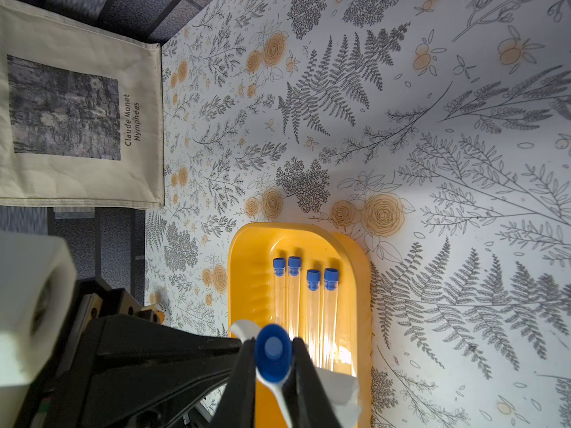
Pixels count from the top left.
Looking at the surface at (87, 182) and the surface at (478, 309), the one further back is the surface at (87, 182).
The camera is separated from the surface at (374, 179) by 24.6 cm.
The Euclidean distance from the surface at (87, 182) to the yellow tray seen at (239, 281) measures 42.8 cm.
